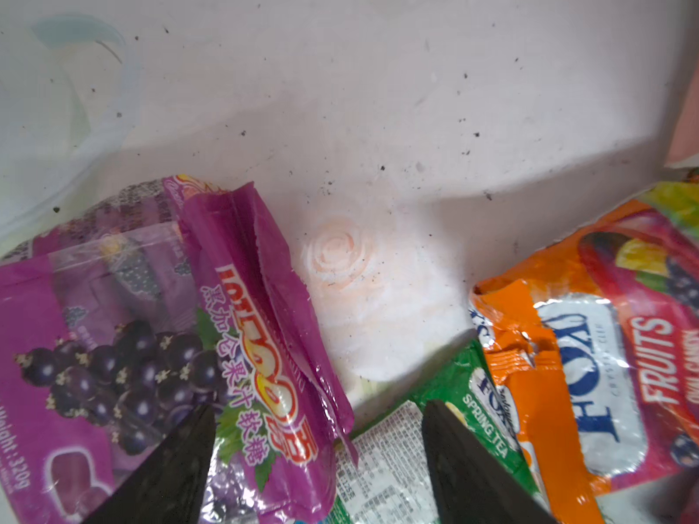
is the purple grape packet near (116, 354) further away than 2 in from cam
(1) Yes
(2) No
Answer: 1
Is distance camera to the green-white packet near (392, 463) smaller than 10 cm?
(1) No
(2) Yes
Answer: 1
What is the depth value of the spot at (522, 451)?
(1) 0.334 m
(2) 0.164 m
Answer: 2
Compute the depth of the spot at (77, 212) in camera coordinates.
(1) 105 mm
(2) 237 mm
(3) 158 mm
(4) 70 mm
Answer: 3
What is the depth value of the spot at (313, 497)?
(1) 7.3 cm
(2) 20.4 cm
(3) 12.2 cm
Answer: 3
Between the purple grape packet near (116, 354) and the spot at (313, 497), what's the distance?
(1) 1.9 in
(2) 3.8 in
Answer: 2
